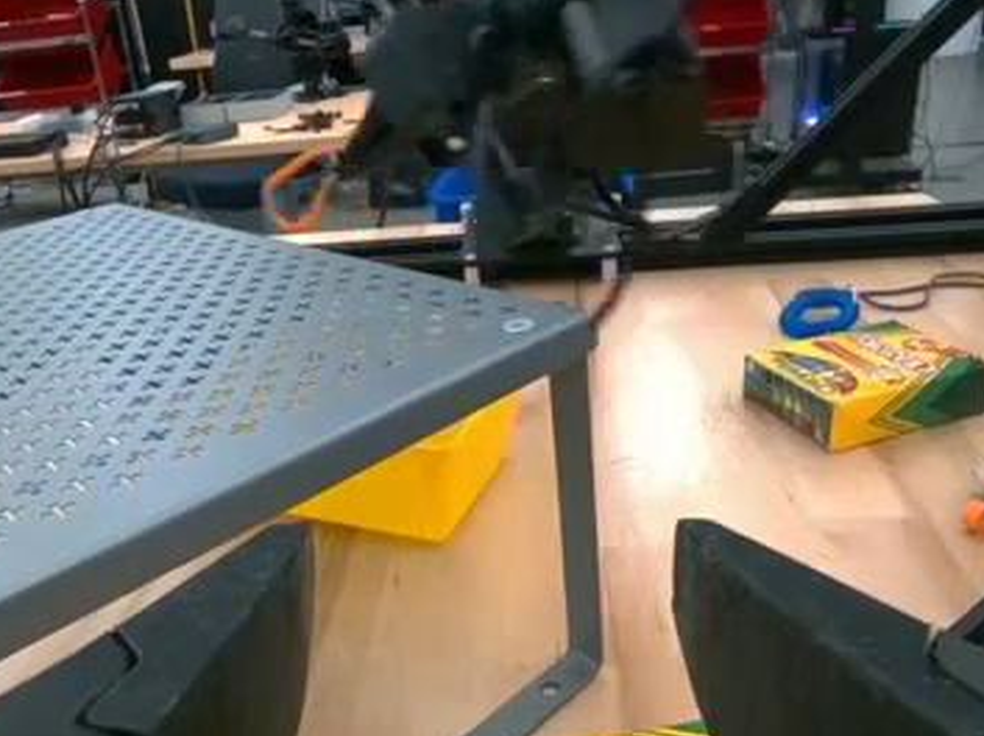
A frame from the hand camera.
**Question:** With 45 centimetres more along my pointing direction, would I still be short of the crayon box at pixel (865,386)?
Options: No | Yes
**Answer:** No

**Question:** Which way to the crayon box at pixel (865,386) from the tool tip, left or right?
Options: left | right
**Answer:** right

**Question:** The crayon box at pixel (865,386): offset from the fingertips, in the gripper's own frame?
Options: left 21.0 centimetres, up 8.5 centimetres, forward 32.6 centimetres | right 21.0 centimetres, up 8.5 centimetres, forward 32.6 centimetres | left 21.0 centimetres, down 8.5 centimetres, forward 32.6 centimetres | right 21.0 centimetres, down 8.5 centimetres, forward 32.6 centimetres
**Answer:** right 21.0 centimetres, down 8.5 centimetres, forward 32.6 centimetres

